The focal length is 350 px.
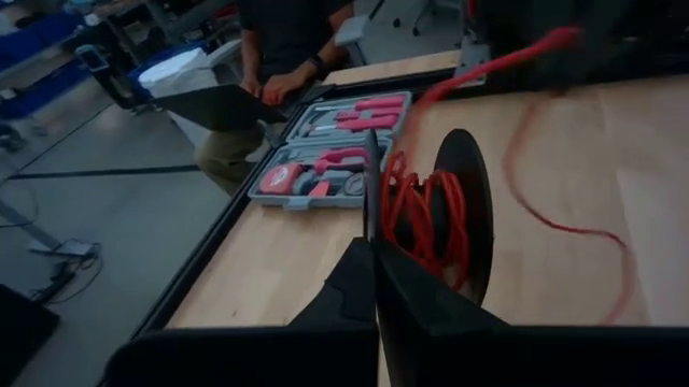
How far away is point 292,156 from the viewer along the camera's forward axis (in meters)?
0.57

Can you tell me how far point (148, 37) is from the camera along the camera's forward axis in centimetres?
336.7

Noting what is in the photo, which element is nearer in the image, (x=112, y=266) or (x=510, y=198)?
(x=510, y=198)

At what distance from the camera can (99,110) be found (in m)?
4.06

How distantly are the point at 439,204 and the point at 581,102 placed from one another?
455mm

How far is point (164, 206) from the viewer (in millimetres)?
2215

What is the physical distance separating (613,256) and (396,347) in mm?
321

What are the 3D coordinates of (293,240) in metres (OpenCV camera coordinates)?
(-0.071, 0.058, 0.459)

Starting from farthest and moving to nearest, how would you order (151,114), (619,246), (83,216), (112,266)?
1. (151,114)
2. (83,216)
3. (112,266)
4. (619,246)

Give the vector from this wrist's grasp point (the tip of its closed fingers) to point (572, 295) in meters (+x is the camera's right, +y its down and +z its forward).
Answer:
(0.184, 0.066, 0.188)

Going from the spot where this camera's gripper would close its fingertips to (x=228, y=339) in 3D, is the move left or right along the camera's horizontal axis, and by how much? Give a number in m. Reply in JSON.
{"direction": "left", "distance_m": 0.022}

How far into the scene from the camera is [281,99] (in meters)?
1.16

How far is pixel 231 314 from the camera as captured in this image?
1.331 ft

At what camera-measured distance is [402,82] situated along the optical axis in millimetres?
641

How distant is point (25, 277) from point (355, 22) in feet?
8.00

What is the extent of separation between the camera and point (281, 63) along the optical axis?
4.441 ft

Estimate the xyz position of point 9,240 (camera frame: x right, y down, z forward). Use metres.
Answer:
(-2.482, 0.323, 2.535)

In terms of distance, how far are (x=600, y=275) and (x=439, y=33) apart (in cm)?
276.0

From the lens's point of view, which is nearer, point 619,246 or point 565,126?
point 619,246

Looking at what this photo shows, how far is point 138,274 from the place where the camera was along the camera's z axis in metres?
1.80

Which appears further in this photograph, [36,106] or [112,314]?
[36,106]

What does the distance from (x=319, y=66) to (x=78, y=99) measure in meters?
4.12

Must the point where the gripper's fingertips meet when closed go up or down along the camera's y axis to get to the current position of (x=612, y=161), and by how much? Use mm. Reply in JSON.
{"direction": "up", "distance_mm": 58}

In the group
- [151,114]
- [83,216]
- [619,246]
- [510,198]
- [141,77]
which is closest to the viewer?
[619,246]

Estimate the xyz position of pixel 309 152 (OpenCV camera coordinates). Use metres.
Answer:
(-0.061, -0.072, 0.566)

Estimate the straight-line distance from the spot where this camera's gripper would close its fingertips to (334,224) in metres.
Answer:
0.35

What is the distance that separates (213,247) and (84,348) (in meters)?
1.56
